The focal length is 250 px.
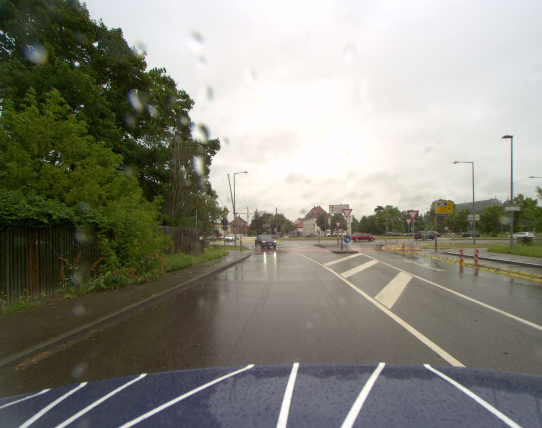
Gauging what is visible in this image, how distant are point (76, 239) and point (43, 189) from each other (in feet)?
8.15

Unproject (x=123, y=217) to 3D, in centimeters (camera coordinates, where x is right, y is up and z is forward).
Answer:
(-491, -17, 916)

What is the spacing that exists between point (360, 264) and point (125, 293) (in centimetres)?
1032

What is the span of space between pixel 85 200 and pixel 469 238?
53.5 metres

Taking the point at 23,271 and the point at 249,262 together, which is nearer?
the point at 23,271

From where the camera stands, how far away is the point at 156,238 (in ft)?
34.3

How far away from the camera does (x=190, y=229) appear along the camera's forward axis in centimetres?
1593

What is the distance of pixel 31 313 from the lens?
19.0ft

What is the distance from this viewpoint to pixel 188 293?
788 cm

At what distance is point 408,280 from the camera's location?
8.13 meters

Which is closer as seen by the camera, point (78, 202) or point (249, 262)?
point (78, 202)

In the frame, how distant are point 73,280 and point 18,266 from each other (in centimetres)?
127

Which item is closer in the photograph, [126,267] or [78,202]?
[126,267]

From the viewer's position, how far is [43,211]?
21.1 feet

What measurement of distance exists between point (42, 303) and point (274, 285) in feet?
19.3

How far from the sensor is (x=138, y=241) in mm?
9415

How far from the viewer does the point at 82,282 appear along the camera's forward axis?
24.4 feet

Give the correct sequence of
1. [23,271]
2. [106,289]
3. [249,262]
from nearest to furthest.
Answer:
[23,271], [106,289], [249,262]

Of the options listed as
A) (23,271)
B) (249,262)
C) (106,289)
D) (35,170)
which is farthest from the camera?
(249,262)

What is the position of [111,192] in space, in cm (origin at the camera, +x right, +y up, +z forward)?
(-610, 76, 1073)

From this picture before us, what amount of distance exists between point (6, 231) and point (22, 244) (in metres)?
0.76

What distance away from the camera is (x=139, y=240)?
30.1 feet

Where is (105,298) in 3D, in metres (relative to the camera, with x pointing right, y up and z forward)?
(-4.48, -2.34, 7.30)
